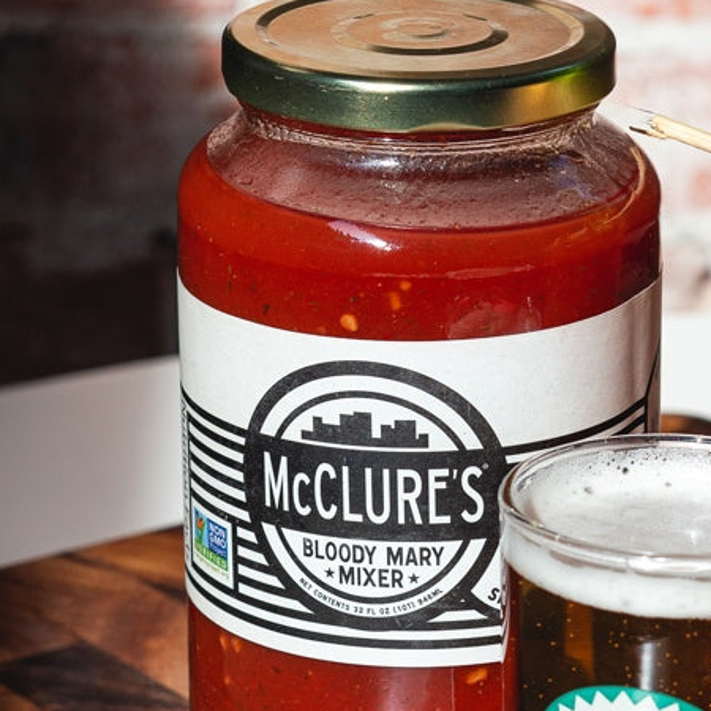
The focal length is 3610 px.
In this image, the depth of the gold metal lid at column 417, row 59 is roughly 0.68 meters.
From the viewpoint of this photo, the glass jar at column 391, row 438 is 0.68 meters away.
